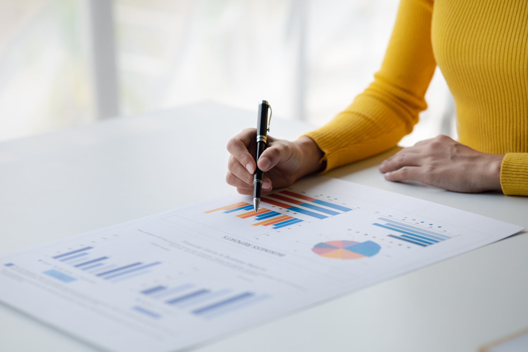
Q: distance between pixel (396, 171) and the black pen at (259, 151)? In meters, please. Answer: Best guess: 0.173 meters.
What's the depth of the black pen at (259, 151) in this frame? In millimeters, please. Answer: Its depth is about 1006 millimeters.
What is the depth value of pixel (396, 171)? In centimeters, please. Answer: Close to 103.2 centimeters.
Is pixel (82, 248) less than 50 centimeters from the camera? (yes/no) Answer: No
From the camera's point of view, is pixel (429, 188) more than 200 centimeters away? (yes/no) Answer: No
